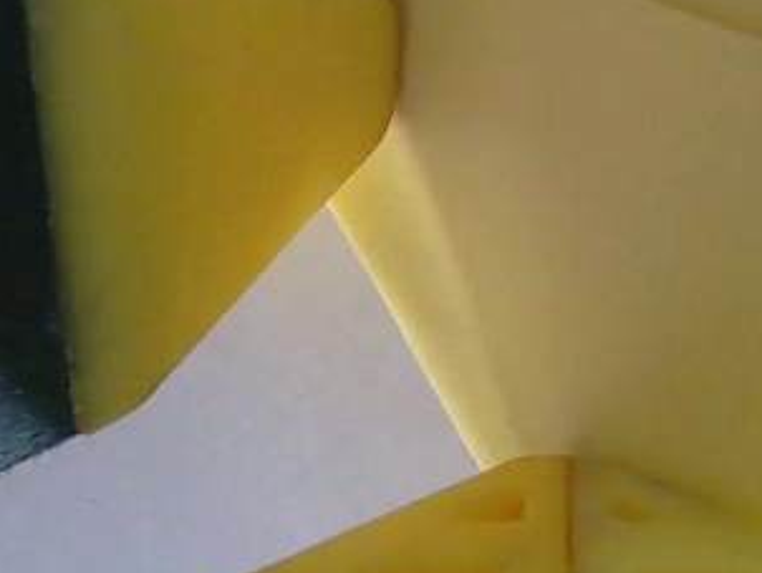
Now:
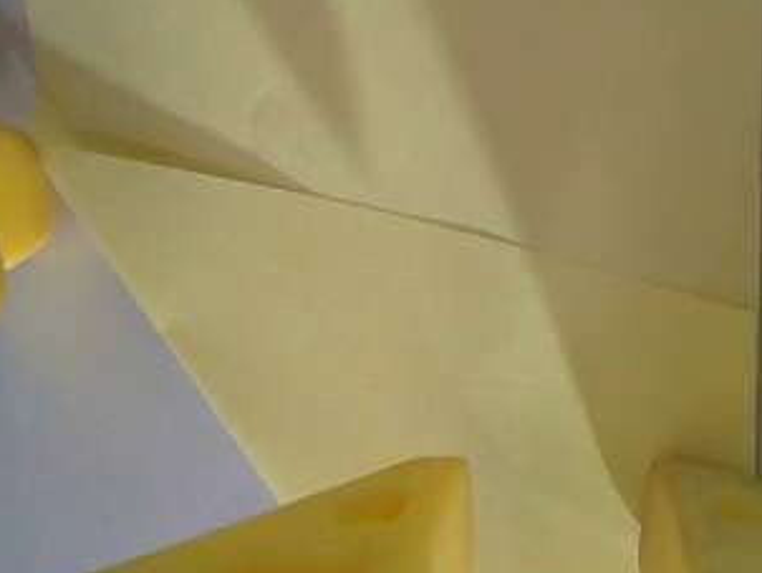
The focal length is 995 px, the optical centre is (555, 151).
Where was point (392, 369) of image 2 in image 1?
[613, 252]
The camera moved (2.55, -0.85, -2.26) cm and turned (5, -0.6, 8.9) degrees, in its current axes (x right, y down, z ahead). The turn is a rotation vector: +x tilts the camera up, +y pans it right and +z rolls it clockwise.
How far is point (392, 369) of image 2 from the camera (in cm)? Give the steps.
Same point in image 1: (613, 252)
Lens distortion: small
Without the rotation = (613, 252) rotated by (-5, 0.6, -8.9) degrees = (646, 329)
Parallax in x = 646 - 392 = 254 px
Pixels from centre = 646 - 555 = 91 px
Depth = (focal length × move right - pixels from centre × move ahead) / parallax = (995 × 2.55 - 91 × (-2.26)) / 254 = (2537.25 - (-205.66)) / 254 = 2742.91 / 254 = 10.8 cm
